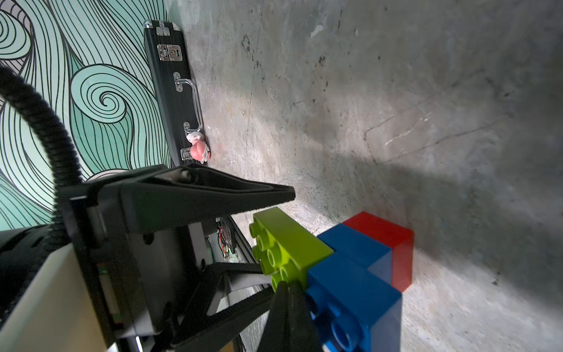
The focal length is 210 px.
| the spot at pixel (323, 128) vs the blue bricks near (351, 279) closest | blue bricks near (351, 279) |
| the spot at pixel (522, 238) depth (cm) | 7.2 |
| the spot at pixel (169, 182) camera distance (cm) | 10.5 |
| camera-to-spot at pixel (160, 192) distance (cm) | 9.9 |
